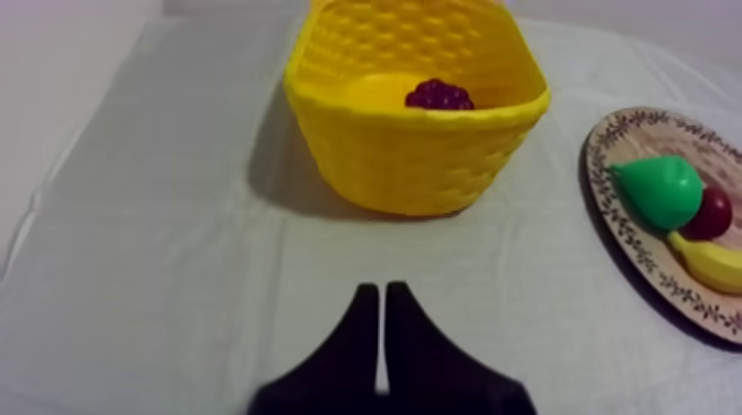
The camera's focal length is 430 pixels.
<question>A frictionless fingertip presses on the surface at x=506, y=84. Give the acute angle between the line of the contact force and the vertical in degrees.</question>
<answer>75 deg</answer>
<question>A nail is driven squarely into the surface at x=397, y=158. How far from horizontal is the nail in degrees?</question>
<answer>7 deg</answer>
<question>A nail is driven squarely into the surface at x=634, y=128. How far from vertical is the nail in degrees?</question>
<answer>7 deg</answer>
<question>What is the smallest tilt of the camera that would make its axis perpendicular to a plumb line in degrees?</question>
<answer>50 deg</answer>
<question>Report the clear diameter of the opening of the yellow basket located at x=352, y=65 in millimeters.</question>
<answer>196 mm</answer>
